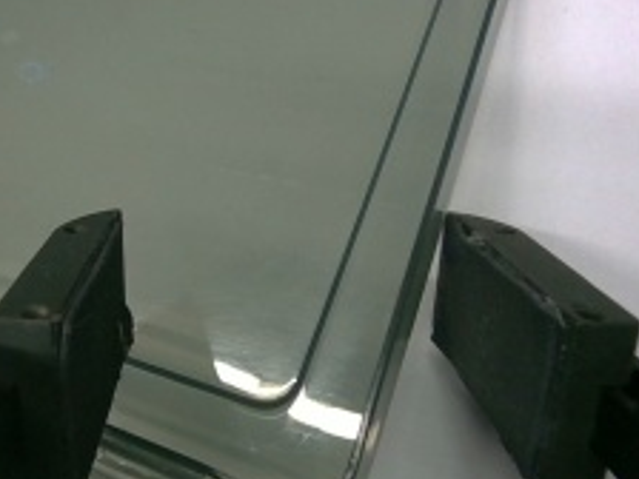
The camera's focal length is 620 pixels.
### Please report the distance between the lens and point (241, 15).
~158 millimetres

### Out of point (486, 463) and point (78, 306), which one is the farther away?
point (486, 463)

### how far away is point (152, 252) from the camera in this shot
~134 millimetres

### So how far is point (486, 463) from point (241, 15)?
~118 millimetres

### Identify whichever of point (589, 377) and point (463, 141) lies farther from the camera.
point (463, 141)

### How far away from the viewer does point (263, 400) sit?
~115 millimetres

